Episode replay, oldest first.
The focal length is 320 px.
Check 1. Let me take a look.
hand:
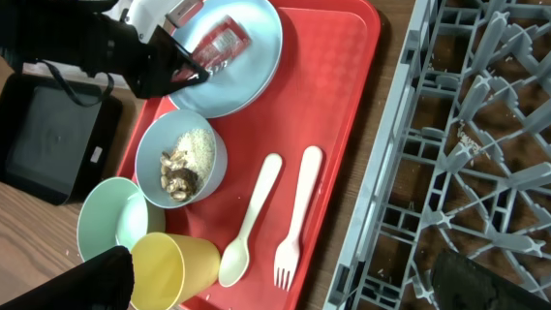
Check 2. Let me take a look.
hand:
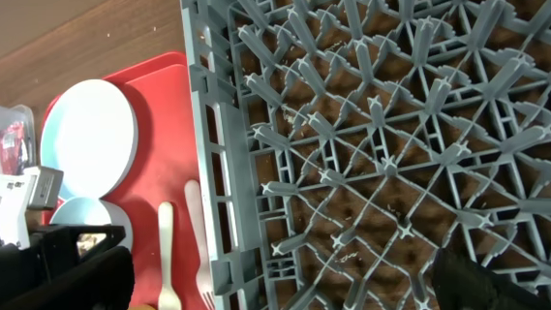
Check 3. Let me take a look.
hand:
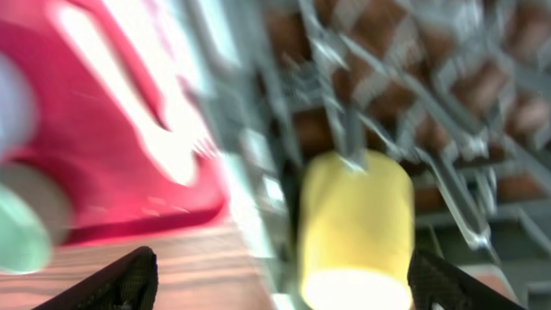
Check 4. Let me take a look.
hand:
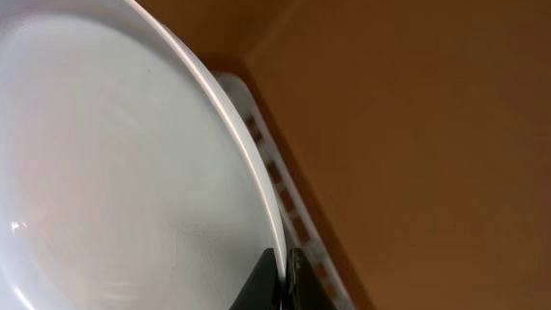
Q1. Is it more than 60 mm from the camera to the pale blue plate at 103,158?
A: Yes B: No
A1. A: Yes

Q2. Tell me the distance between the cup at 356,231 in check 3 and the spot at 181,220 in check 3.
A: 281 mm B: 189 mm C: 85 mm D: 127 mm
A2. B: 189 mm

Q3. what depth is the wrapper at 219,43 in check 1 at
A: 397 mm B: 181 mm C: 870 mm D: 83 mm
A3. A: 397 mm

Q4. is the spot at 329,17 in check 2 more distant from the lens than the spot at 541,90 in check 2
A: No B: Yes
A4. B: Yes

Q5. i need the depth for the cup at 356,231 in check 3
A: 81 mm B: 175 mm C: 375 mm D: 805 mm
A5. B: 175 mm

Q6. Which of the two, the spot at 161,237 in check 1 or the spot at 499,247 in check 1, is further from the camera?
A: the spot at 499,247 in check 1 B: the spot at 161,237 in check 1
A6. B: the spot at 161,237 in check 1

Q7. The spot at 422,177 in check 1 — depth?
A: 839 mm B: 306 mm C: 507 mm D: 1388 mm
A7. B: 306 mm

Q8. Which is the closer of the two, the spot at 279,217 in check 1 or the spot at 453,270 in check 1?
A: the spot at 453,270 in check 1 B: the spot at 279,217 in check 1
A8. A: the spot at 453,270 in check 1

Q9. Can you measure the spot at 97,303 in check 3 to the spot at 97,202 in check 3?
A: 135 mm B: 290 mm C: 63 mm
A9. B: 290 mm

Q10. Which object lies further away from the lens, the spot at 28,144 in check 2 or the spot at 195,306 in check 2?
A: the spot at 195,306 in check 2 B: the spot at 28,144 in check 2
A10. B: the spot at 28,144 in check 2

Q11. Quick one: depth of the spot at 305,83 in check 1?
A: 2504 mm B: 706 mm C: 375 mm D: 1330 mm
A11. C: 375 mm

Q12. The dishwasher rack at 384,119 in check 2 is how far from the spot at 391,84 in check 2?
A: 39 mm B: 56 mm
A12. A: 39 mm

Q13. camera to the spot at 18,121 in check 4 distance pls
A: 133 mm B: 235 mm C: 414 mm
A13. A: 133 mm

